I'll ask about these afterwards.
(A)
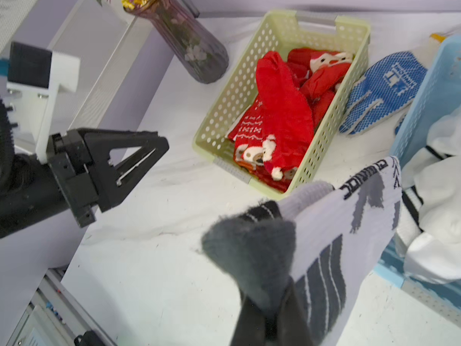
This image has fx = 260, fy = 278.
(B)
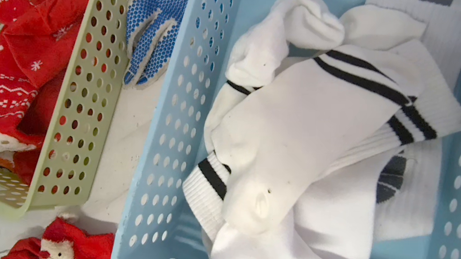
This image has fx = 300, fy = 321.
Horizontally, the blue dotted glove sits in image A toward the right.
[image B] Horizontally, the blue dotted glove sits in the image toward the left.
